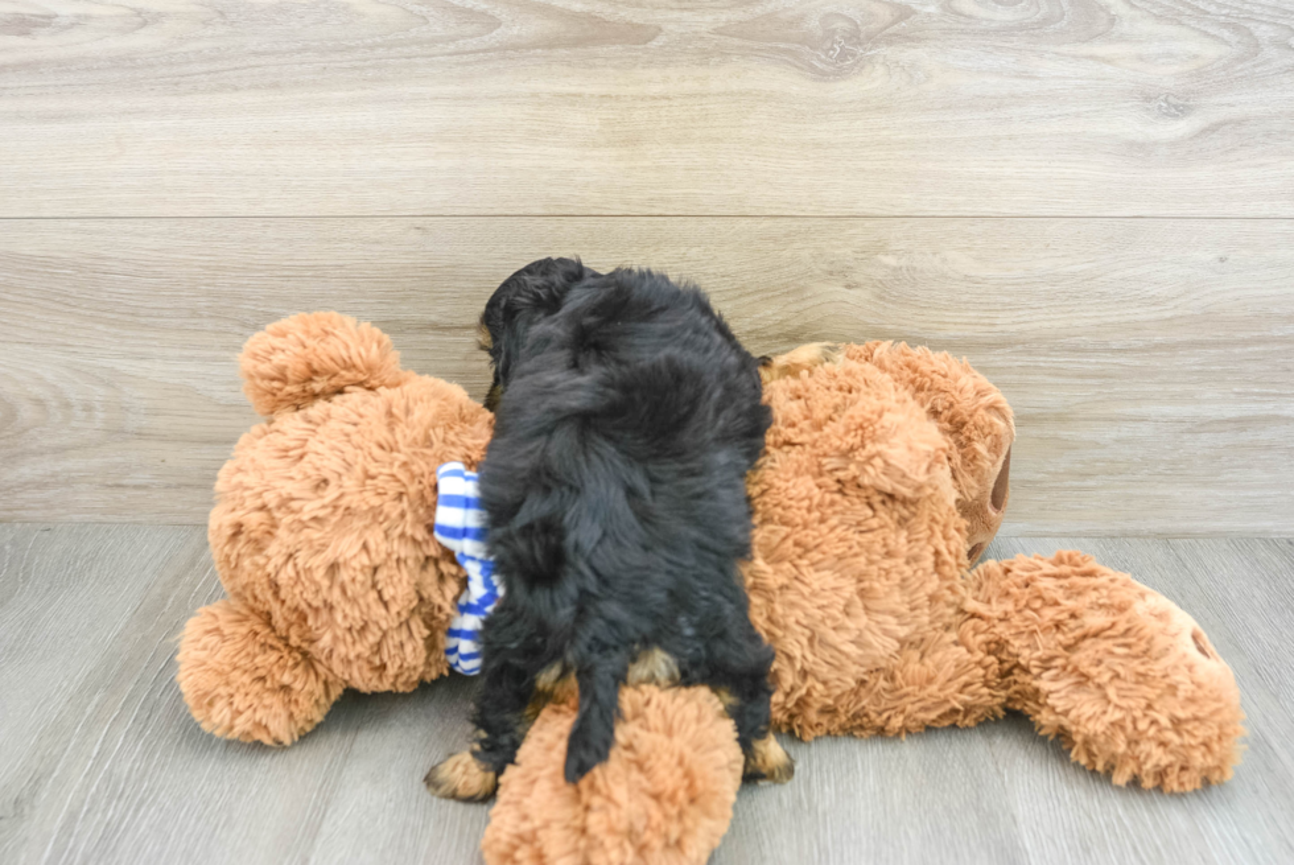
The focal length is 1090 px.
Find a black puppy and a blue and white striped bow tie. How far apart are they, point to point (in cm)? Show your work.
Black puppy: pixel (613, 513), depth ≈ 47.9 cm
Blue and white striped bow tie: pixel (472, 560), depth ≈ 51.0 cm
Gap in the image plane ≈ 7.2 cm
Depth gap = 51.0 − 47.9 = 3.1 cm
Total distance = √(gap in the image plane² + depth gap²) = √(7.2² + 3.1²) = 7.8 cm
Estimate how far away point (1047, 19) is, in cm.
60.4
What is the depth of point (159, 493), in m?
0.751
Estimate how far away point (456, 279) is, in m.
0.665
